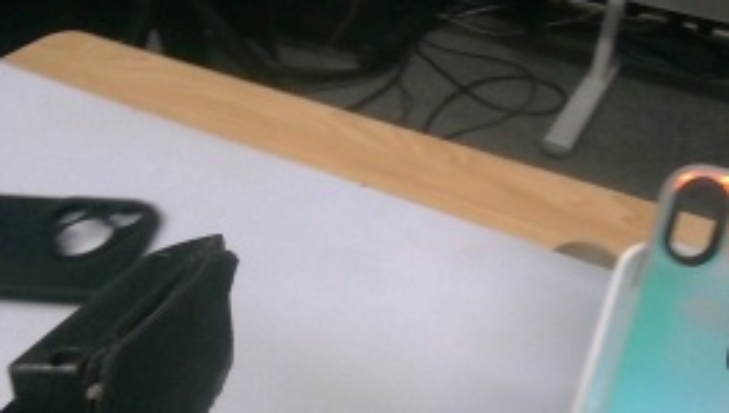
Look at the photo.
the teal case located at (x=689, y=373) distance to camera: 21.1 cm.
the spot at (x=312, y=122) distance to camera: 48.9 cm.
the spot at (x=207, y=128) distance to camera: 48.6 cm.
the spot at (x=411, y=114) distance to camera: 159.8 cm.
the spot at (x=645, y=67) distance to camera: 172.0 cm.
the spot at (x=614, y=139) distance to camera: 148.3 cm.
